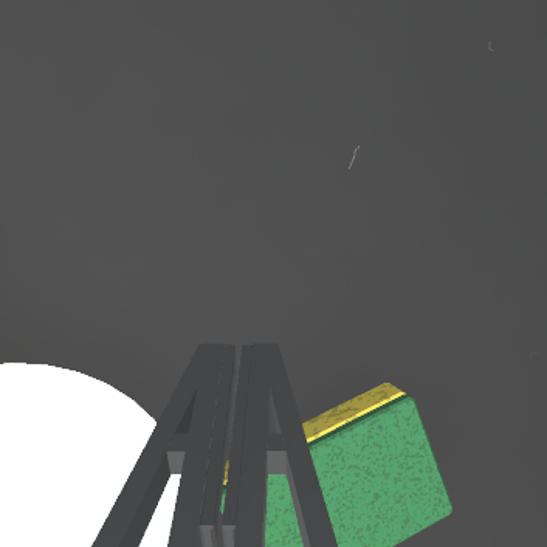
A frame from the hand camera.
(1) What's the distance between the gripper's fingertips and the sponge located at (358, 485), in mm? Number only.
Solution: 159
(2) Would the gripper have to move left or right to meet the point at (450, 509)?
Solution: right
(3) How far does the arm still need to advance before the fingertips are even with the point at (450, 509), in mm? Number only.
Solution: 77
